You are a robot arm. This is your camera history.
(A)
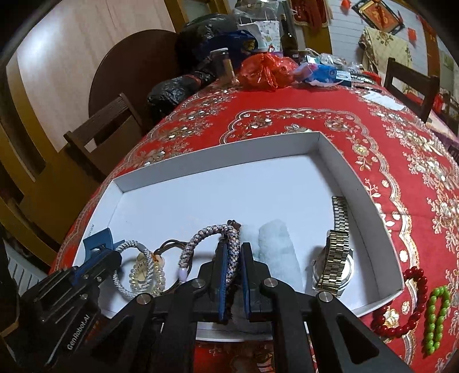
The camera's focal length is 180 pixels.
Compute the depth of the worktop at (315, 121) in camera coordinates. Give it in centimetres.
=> 28.7
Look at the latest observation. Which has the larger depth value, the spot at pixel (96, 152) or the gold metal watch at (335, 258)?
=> spot at pixel (96, 152)
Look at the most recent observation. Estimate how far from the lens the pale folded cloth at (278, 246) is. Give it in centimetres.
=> 11.7
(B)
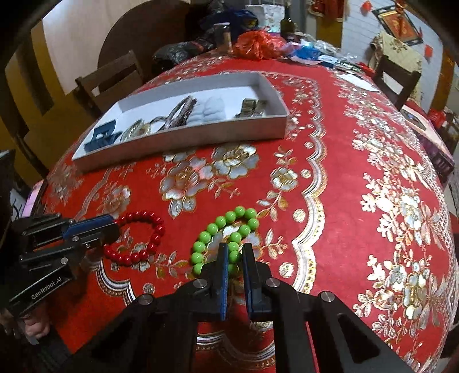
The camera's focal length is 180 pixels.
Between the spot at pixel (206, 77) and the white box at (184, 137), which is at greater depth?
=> spot at pixel (206, 77)
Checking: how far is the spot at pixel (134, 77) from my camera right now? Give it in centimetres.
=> 69.4
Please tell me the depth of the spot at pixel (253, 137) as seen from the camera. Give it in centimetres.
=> 20.7
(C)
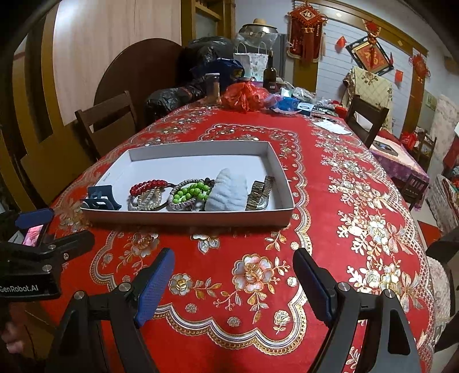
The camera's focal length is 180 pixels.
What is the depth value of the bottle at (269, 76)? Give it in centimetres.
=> 80.3
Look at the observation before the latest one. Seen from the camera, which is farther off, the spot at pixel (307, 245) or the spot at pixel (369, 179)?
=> spot at pixel (369, 179)
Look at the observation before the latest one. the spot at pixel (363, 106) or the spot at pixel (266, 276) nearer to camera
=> spot at pixel (266, 276)
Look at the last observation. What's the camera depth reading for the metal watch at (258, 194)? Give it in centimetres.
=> 25.9
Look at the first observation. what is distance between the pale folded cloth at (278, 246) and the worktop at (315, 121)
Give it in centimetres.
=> 28.7
